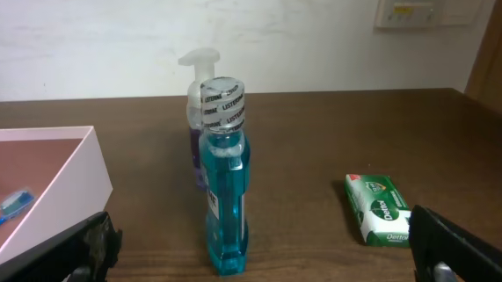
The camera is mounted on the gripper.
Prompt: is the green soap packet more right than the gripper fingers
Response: yes

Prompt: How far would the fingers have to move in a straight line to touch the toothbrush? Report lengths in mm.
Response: 347 mm

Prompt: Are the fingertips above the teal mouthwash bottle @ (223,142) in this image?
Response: no

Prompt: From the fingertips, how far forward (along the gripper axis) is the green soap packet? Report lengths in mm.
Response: 155 mm

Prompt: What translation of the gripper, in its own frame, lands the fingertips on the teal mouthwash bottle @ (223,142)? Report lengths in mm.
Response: left: 19 mm, then down: 26 mm, then forward: 108 mm

